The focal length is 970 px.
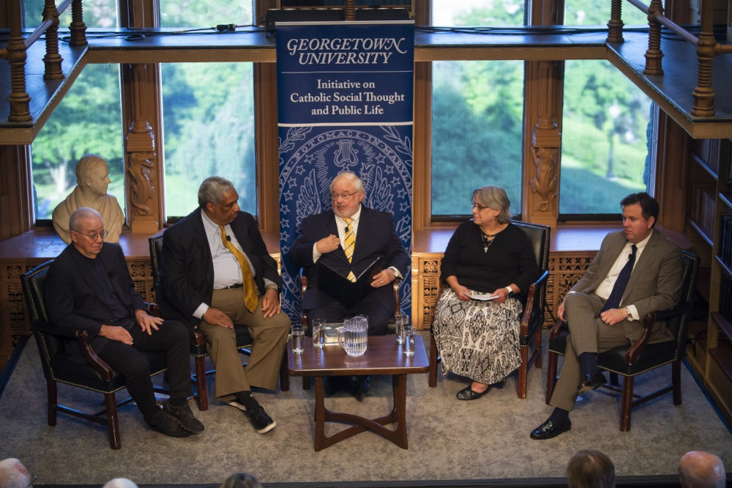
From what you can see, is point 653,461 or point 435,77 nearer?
point 653,461

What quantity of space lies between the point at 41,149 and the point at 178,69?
1.24 m

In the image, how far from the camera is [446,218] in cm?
776

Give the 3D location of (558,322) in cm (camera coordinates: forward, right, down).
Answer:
(573, 113, 46)

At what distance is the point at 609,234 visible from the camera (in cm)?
584

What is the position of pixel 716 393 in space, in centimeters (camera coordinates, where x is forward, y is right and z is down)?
(596, 215, 91)

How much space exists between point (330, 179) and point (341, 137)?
0.93 feet

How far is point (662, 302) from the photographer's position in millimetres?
5488

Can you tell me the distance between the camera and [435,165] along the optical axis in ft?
25.2

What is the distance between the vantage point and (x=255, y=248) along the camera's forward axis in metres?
5.97

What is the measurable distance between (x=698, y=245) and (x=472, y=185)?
1.78 meters

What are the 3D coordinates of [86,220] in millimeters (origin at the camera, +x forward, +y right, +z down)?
(5285, -1517, -125)

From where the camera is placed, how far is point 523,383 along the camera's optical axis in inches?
231

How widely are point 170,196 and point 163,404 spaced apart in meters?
2.40

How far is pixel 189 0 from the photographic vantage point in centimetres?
742

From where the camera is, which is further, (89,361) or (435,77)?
(435,77)

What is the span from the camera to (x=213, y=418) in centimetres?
563

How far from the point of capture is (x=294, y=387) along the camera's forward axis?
606 cm

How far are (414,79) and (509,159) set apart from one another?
3.27ft

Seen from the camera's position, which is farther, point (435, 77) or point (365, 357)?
point (435, 77)

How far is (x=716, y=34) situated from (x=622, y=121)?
1.04m
